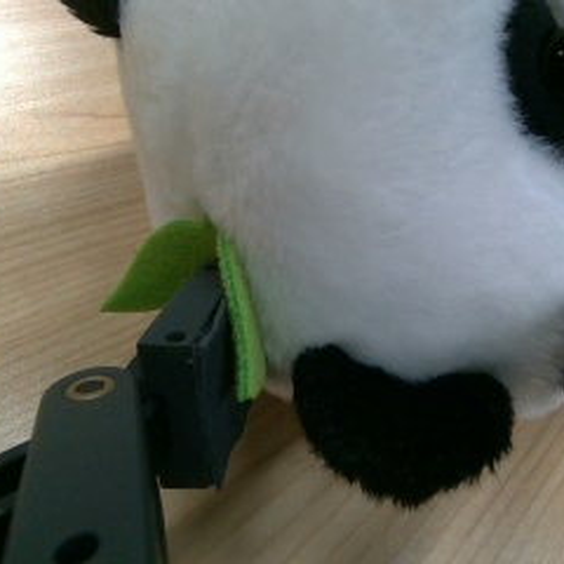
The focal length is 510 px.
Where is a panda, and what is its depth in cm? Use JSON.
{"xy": [438, 153], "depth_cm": 7.9}
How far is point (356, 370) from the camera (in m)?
0.090
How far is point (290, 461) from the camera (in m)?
0.119
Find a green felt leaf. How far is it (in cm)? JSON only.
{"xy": [177, 250], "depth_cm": 9.0}
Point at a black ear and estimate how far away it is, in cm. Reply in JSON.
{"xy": [410, 438], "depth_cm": 8.7}
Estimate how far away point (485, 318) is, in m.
0.089
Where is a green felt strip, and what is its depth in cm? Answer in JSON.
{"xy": [250, 358], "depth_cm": 8.1}
